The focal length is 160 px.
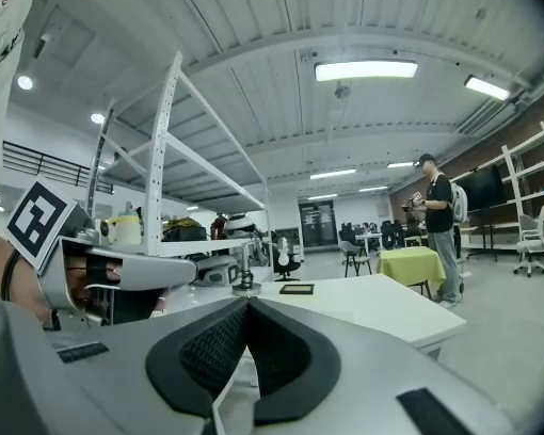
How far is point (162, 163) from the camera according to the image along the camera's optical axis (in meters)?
0.461

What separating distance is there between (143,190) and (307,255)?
15.809 feet

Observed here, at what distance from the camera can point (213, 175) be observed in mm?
873

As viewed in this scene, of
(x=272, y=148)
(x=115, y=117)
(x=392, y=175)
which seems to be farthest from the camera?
(x=392, y=175)

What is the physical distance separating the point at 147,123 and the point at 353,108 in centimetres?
279.7

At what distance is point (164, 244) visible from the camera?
1.459 ft

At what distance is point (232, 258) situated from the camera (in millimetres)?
1364

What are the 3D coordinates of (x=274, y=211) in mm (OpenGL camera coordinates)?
(87, 183, -5055)

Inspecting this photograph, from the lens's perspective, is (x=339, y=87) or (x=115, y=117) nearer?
(x=115, y=117)

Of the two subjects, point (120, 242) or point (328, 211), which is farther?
point (328, 211)

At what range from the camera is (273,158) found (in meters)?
3.684

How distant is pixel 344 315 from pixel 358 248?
2.874m

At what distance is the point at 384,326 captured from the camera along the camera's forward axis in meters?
0.332

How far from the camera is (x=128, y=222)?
56.2 cm

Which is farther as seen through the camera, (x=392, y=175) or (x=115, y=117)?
(x=392, y=175)

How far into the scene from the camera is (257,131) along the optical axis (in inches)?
103.12

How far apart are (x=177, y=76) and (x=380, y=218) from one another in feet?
19.378

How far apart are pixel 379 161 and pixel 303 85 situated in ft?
11.800

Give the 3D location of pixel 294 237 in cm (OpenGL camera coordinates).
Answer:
(70.5, -60.3, -491.9)

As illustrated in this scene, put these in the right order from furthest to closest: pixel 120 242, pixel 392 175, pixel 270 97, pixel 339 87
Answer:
pixel 392 175 > pixel 270 97 > pixel 339 87 > pixel 120 242

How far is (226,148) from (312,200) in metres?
4.234

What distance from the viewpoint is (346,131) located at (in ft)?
8.901

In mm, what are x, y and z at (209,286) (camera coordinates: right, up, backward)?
(-481, -548, -1151)
